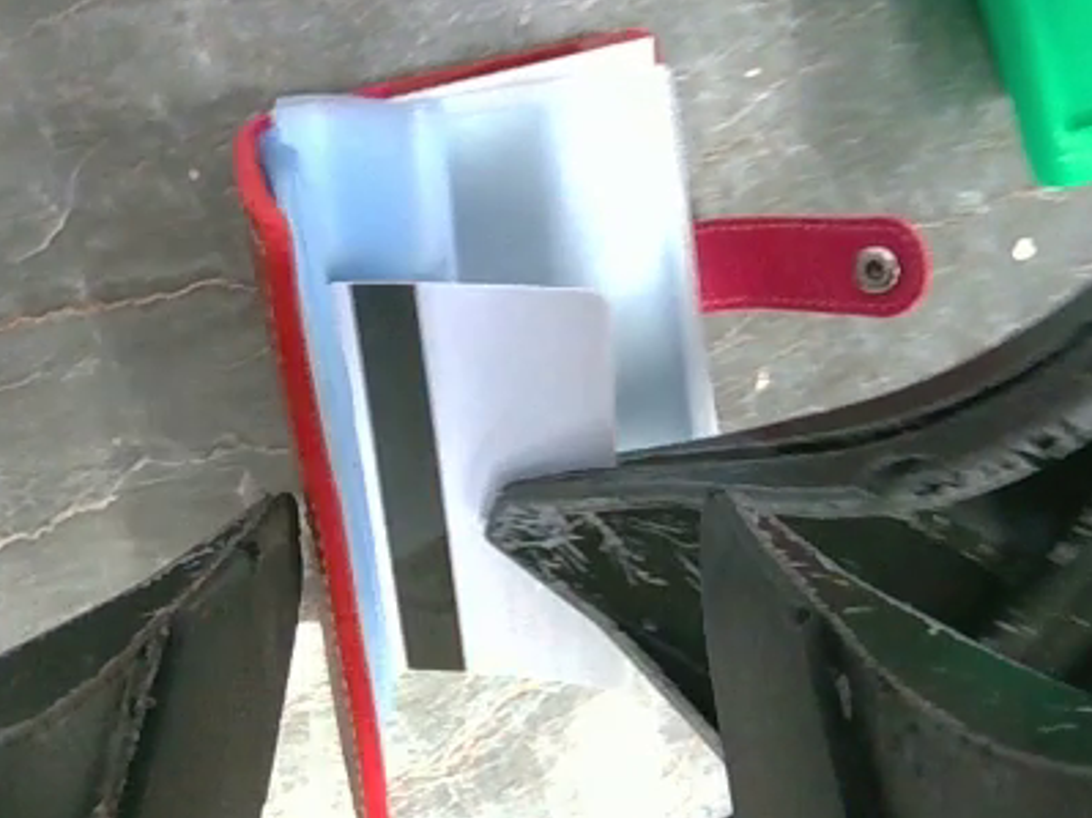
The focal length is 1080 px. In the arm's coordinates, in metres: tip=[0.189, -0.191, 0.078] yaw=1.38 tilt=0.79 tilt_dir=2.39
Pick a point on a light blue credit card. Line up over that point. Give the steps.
Light blue credit card: pixel (537, 411)
Where the gripper would land: (348, 430)
Gap right in the picture: about 0.028 m
Gap up in the picture: about 0.005 m
Picture right, in the arm's axes = (cos(yaw), sin(yaw)) = (cos(1.38), sin(1.38)) = (0.190, 0.982)
Picture up, in the arm's axes = (-sin(yaw), cos(yaw)) = (-0.982, 0.190)
Move = gap right * picture right + gap up * picture up = 0.028 * (0.190, 0.982) + 0.005 * (-0.982, 0.190) = (0.000, 0.028) m
Goal = tip + move = (0.189, -0.191) + (0.000, 0.028) = (0.189, -0.163) m
Distance to move = sqrt(0.000^2 + 0.028^2) = 0.028 m
Lined up already (within 0.02 m)? 0.028 >= 0.02, so no
